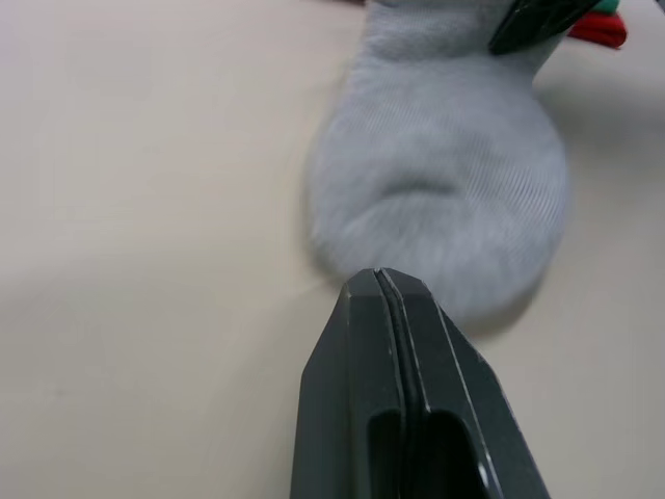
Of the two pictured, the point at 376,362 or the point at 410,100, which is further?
the point at 410,100

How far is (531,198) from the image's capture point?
0.370ft

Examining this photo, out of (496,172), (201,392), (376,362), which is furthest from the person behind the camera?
(496,172)

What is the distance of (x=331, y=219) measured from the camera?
110 mm

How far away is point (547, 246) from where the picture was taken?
11.1 centimetres

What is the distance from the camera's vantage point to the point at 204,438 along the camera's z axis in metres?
0.081

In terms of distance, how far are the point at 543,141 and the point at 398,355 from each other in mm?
97

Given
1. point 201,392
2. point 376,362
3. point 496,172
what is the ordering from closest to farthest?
1. point 376,362
2. point 201,392
3. point 496,172

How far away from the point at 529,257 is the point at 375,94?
75 mm

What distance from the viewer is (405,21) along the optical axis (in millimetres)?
155

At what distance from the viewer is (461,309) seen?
0.101 meters

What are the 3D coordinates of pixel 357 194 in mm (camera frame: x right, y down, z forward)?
(7, -15, 113)

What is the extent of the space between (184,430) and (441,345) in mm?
54

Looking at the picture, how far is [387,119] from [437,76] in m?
0.036

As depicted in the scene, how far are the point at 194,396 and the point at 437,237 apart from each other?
0.228 feet

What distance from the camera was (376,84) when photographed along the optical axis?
0.144 meters

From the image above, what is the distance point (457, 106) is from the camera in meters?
0.134

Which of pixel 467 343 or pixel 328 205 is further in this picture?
pixel 328 205

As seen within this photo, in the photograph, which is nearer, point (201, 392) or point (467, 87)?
point (201, 392)

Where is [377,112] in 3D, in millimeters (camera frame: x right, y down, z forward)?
(15, -45, 132)

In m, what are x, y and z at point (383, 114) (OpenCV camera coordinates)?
(0.017, -0.043, 0.131)

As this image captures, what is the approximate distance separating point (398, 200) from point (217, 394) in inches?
2.61

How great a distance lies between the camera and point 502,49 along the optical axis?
6.28 inches
